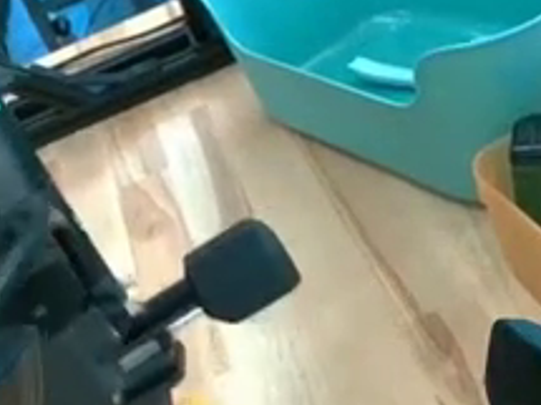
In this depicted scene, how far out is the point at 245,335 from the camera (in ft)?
1.50

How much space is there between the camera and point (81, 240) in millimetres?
321

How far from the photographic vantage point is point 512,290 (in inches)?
16.79

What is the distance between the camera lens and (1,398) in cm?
8.7

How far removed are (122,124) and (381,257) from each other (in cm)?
30.4

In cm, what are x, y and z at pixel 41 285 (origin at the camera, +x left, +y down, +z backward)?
(7.6, 2.8, -26.7)

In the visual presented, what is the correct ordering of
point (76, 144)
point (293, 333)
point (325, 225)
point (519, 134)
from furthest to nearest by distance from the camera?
point (76, 144) > point (325, 225) > point (293, 333) > point (519, 134)

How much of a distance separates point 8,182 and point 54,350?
0.07 metres

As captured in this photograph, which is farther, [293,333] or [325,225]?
[325,225]

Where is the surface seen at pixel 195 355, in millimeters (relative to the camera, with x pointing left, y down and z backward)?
(43, 86, -456)

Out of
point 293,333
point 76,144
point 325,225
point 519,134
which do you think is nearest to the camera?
point 519,134

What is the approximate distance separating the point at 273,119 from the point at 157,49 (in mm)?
174

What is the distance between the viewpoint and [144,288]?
515mm

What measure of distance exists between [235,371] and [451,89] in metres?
0.18

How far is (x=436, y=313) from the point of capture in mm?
429

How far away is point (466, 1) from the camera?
625 mm

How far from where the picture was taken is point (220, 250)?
0.32 metres

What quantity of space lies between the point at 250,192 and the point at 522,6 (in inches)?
9.02

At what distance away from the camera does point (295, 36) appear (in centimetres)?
64.7

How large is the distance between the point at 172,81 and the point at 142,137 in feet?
0.22

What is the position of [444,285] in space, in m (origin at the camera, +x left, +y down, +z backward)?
(-0.091, 0.044, -0.442)

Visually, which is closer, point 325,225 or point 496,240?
point 496,240
